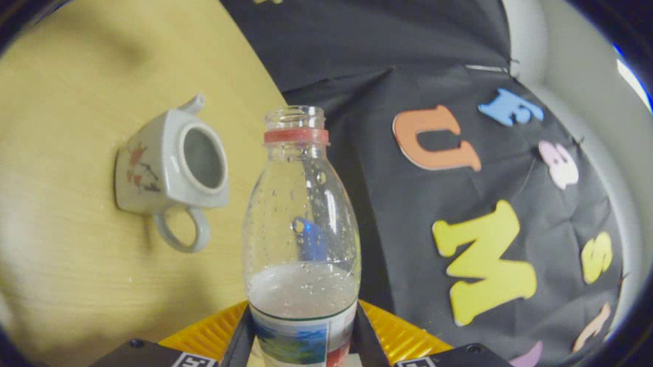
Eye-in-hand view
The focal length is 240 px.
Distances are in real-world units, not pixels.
pixel [477, 148] to pixel [276, 305] dist - 91cm
pixel [473, 156] range from camera - 73cm
depth to pixel [283, 63] - 94cm
pixel [230, 342] distance from pixel [319, 304] - 5cm
pixel [230, 342] distance from lens - 8cm
pixel [477, 148] minus pixel [319, 304] depth - 66cm
d(pixel [473, 156], pixel [283, 63]) - 90cm
closer to camera (pixel [421, 203] vs pixel [276, 305]) - pixel [276, 305]
